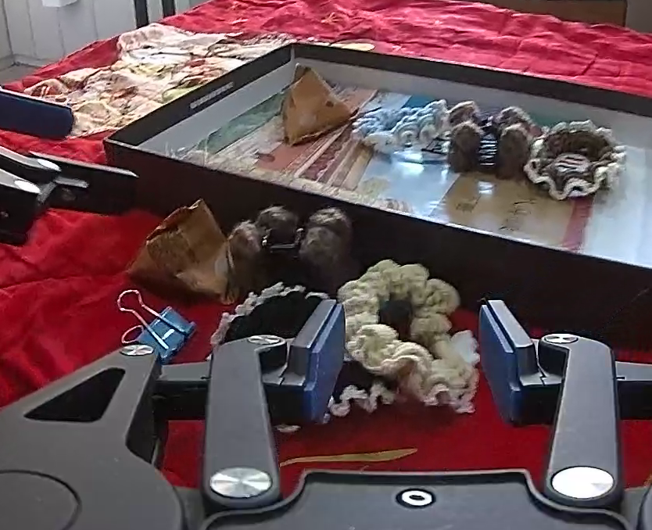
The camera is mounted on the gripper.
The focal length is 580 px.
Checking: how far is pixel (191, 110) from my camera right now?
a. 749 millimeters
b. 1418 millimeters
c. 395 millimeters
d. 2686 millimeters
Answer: c
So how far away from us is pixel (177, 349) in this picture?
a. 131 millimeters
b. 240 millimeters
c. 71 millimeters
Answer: b
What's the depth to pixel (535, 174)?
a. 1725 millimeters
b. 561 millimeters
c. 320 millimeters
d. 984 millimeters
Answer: c
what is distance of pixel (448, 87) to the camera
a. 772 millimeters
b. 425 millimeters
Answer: b
